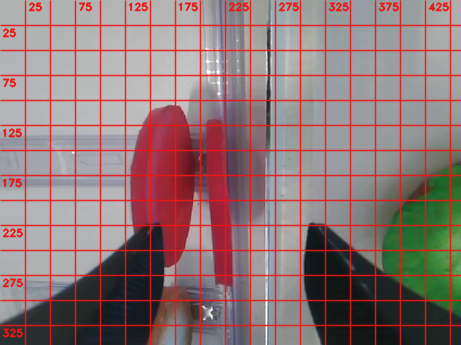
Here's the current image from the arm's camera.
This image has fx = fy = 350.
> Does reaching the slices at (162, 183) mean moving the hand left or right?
left
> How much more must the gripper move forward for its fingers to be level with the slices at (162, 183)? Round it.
4 centimeters
